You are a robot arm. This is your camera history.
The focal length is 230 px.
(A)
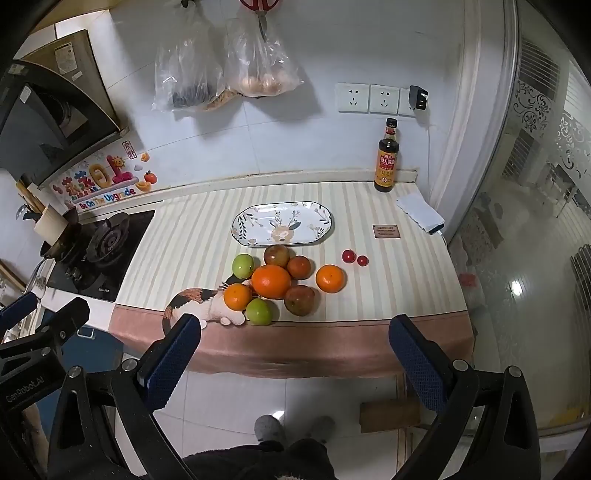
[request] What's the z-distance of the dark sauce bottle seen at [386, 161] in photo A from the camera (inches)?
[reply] 23.6 inches
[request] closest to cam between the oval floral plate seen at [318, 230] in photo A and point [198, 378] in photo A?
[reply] the oval floral plate seen at [318, 230] in photo A
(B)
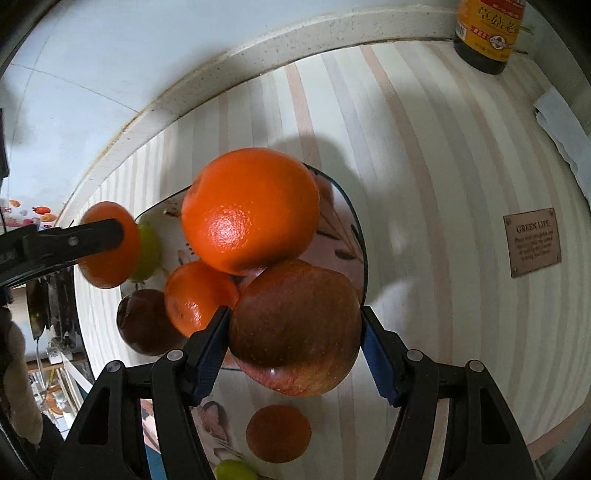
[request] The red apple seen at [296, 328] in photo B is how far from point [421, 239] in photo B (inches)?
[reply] 4.5 inches
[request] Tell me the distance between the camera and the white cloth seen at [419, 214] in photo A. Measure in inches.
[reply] 23.6 inches
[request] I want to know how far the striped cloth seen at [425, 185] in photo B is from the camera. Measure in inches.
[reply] 5.6 inches
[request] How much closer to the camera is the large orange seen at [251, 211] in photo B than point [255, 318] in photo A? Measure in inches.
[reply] 13.8 inches
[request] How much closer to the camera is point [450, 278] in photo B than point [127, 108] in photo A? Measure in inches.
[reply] 13.8 inches
